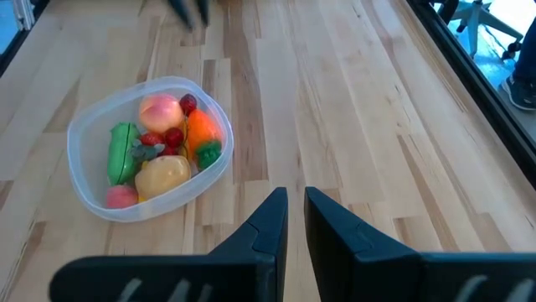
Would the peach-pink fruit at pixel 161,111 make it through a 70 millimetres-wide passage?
Yes.
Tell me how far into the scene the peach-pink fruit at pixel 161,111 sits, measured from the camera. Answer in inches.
I'd estimate 13.1 inches.
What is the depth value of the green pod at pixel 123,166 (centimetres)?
I'd estimate 30.6 centimetres.
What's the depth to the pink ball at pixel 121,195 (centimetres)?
It's about 28.6 centimetres away.
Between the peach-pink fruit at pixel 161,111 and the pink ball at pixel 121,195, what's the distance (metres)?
Roughly 0.108 metres.
